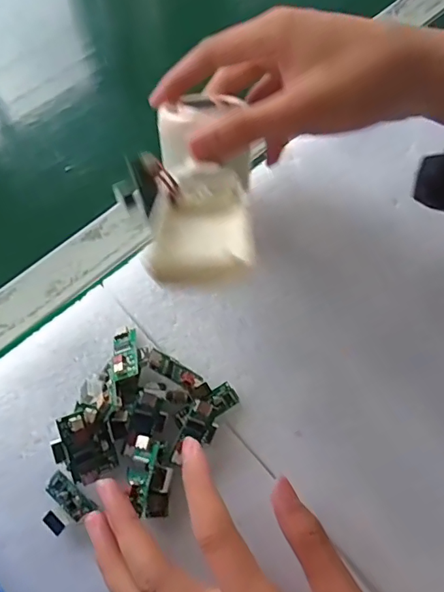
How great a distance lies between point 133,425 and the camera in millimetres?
264

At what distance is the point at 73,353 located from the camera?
0.950ft

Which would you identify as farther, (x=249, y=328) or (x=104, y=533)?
(x=249, y=328)

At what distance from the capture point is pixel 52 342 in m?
0.29

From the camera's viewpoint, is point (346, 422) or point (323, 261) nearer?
point (346, 422)

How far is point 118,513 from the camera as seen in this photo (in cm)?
23.1

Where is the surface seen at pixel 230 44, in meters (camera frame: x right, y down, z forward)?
(0.004, -0.138, 0.261)

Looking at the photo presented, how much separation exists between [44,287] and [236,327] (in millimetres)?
144

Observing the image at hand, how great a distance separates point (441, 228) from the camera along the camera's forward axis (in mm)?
318

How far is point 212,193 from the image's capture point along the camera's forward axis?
25.3 cm

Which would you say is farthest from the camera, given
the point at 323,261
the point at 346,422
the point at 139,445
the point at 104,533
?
the point at 323,261

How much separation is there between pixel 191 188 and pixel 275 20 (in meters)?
0.10

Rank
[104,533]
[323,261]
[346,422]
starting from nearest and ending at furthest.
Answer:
[104,533], [346,422], [323,261]

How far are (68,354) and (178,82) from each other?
17.7cm

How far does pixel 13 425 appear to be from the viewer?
10.79 inches

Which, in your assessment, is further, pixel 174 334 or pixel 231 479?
pixel 174 334

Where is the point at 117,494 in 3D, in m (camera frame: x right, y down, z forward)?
(-0.052, 0.099, 0.237)

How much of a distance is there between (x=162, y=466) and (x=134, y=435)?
0.02 meters

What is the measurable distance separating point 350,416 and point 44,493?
0.18 metres

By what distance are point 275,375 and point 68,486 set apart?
0.13m

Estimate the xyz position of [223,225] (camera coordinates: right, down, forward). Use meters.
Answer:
(0.001, -0.036, 0.242)

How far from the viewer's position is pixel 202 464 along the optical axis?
0.23 meters

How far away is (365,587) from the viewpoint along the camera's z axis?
0.831 ft
